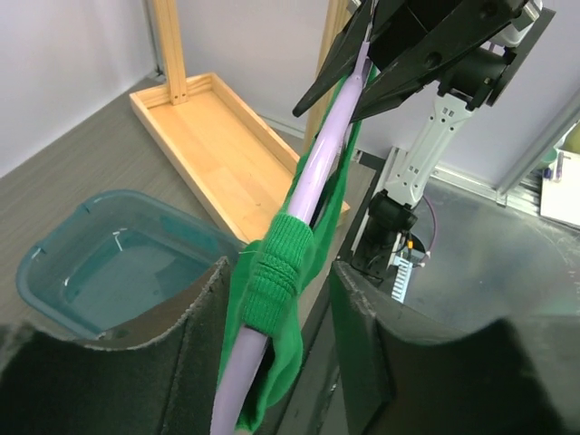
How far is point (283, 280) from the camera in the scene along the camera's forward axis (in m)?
0.140

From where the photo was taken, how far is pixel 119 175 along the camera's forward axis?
77.9 centimetres

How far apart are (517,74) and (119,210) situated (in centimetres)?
82.2

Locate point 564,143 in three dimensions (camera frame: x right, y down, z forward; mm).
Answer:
(774, -215, 996)

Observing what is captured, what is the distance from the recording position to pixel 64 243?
0.596m

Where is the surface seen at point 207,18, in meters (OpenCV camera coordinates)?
(-0.213, -0.510, 0.895)

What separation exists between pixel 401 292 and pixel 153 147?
2.112 feet

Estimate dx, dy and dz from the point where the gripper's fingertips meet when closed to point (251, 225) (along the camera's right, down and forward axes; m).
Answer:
(-0.078, -0.006, 0.585)

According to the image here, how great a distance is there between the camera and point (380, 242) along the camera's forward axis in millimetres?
717

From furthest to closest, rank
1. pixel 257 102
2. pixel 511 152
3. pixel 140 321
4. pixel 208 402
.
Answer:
pixel 257 102 > pixel 511 152 > pixel 208 402 > pixel 140 321

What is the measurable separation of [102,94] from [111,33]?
15.0cm

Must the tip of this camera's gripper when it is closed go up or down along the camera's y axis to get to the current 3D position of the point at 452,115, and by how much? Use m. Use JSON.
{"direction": "up", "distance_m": 0.171}

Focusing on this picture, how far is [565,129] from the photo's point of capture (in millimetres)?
728

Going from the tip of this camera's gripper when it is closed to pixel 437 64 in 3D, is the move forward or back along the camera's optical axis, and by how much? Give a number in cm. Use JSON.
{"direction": "forward", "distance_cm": 4.7}

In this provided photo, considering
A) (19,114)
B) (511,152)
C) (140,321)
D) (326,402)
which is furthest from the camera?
(511,152)

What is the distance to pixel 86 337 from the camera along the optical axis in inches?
19.36

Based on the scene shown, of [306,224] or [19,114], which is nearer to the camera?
[306,224]

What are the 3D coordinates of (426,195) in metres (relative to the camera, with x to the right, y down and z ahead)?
(0.329, -0.059, 0.861)

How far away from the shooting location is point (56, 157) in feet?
2.581

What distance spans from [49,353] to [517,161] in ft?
3.224

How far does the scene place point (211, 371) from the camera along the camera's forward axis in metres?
0.109

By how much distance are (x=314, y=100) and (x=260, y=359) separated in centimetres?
15.9

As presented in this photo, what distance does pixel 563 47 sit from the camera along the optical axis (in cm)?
64.5

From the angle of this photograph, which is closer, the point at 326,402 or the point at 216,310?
the point at 216,310

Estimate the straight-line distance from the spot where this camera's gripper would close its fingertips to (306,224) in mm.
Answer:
20

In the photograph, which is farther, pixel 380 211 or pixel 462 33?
pixel 380 211

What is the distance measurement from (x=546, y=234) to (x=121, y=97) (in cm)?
111.5
